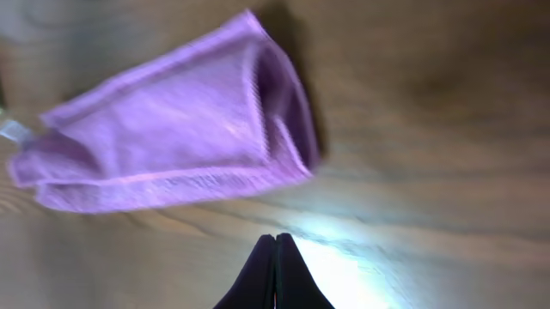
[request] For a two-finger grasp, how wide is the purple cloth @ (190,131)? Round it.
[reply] approx. 12 centimeters
